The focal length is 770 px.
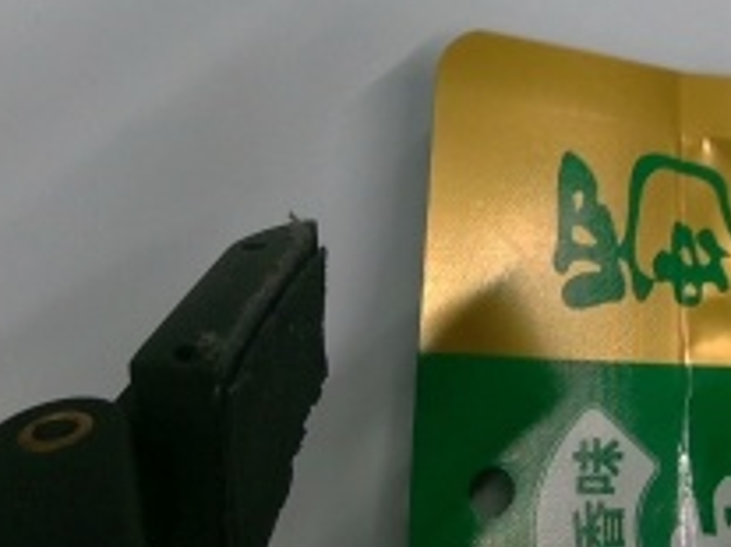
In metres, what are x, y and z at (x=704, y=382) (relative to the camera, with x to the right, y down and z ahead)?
(0.064, 0.021, 0.138)

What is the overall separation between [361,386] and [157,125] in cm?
6.7

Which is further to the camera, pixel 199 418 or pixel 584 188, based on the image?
pixel 584 188

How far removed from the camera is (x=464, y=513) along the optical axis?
0.435 feet

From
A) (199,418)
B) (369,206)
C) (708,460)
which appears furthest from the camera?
(369,206)

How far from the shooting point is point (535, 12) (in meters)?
0.161

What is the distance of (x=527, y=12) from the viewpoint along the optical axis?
0.527ft

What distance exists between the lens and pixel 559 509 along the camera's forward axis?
0.133 meters

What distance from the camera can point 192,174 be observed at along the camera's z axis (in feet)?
0.524

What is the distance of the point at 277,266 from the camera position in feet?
0.293

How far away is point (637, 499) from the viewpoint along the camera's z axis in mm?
134

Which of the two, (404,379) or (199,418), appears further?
(404,379)

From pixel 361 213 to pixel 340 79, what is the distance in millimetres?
29

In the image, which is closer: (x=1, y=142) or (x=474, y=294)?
(x=474, y=294)

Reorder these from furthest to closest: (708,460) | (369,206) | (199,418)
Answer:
(369,206) → (708,460) → (199,418)

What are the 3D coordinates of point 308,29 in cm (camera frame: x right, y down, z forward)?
(-1.1, -5.1, 16.2)

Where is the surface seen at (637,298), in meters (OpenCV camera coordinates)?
(0.051, 0.005, 0.139)

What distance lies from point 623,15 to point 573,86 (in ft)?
0.103

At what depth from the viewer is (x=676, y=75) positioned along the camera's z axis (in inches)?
5.83

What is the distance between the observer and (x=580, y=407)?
0.135m

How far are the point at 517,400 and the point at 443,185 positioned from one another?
0.133 ft

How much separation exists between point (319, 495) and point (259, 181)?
6.2 centimetres
